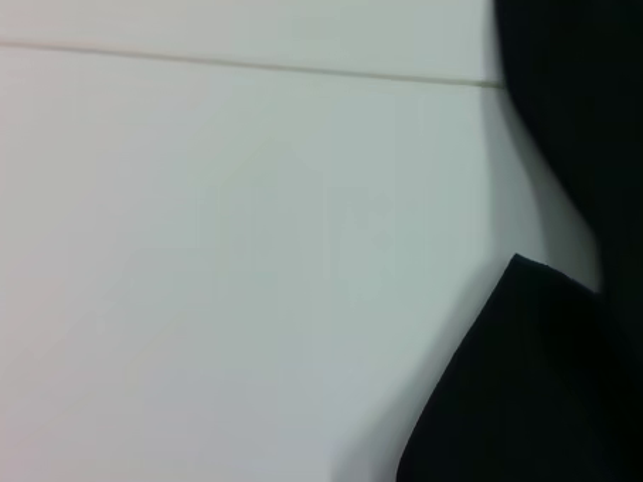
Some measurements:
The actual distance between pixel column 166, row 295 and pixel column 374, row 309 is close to 6.6 cm.
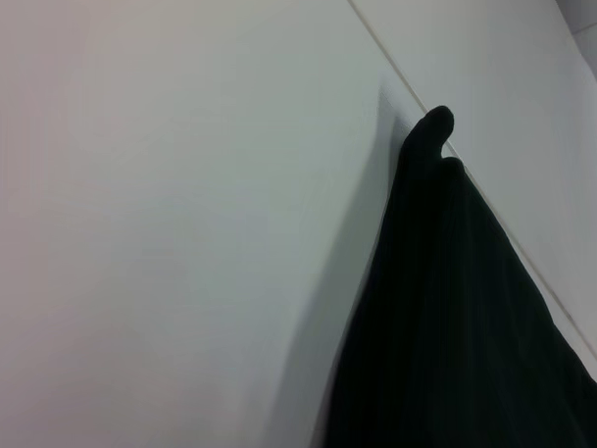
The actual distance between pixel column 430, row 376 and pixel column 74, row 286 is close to 12.9 cm.
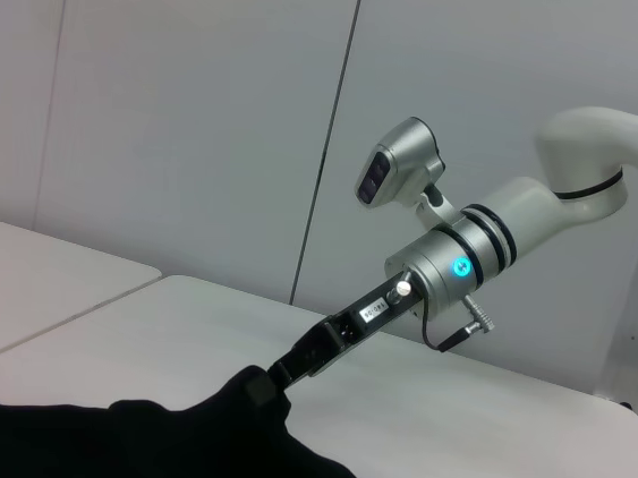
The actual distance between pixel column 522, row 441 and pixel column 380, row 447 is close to 15.8 cm.
